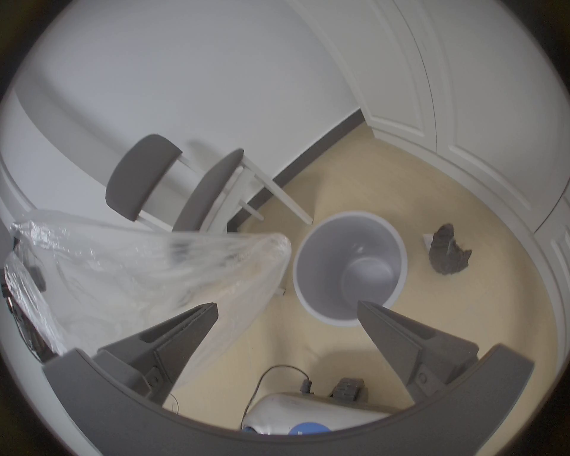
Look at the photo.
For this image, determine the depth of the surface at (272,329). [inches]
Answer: About 21.9 inches.
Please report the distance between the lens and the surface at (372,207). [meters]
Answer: Looks like 0.533 meters.
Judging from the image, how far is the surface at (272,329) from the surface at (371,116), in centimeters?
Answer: It comes to 102.7 centimeters.
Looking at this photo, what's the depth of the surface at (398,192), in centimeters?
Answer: I'd say 48.5 centimeters.
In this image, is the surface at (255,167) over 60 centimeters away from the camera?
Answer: No.
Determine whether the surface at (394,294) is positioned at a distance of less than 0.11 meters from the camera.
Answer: No.
